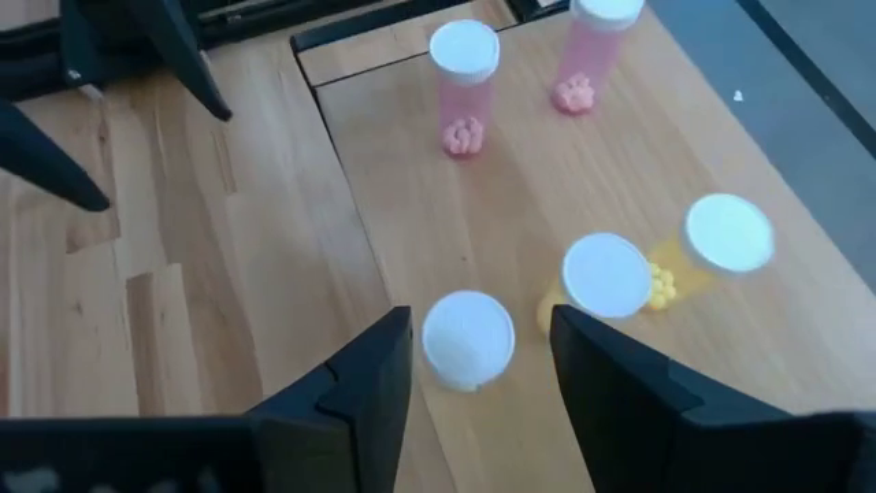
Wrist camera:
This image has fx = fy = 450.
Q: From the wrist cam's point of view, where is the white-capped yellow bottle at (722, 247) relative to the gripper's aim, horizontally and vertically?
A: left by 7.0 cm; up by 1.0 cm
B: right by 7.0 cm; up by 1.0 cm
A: B
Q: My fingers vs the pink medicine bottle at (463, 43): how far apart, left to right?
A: Left by 0.5 cm
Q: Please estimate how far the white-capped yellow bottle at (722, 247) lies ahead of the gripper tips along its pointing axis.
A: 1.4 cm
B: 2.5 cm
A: B
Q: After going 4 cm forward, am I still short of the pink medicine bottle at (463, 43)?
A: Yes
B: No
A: A
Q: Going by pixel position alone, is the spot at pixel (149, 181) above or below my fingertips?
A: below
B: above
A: B
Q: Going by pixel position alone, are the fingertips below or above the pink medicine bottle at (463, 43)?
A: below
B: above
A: A
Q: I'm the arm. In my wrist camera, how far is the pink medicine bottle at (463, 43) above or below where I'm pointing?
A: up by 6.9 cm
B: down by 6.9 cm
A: A
